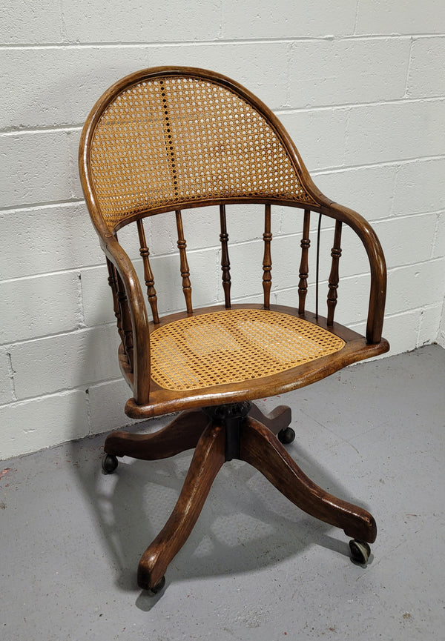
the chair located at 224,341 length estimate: 3 feet
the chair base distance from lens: 6 feet
